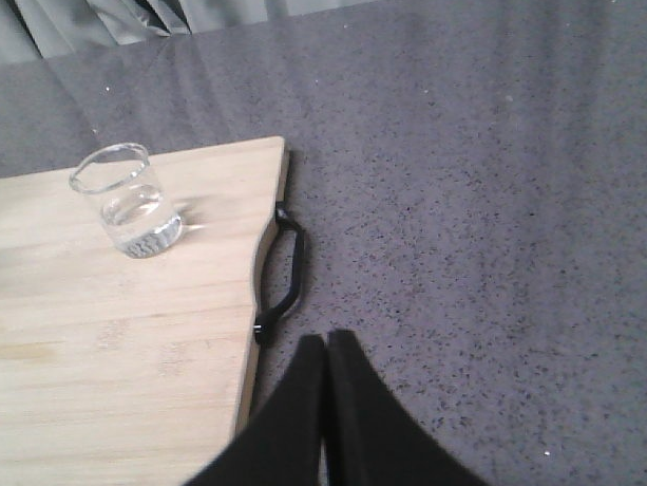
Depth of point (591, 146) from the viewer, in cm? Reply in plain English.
The range from the camera to point (591, 146) is 35.5 cm.
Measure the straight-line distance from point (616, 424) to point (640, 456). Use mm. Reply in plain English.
Straight-line distance, point (616, 424) to point (640, 456): 15 mm.
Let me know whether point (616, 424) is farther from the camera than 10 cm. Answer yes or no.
yes
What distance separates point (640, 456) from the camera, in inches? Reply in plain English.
Measured from the camera, point (640, 456) is 8.4 in away.
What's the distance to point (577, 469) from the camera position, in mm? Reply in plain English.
From the lens, point (577, 469) is about 214 mm away.
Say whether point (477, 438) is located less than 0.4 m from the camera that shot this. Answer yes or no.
yes
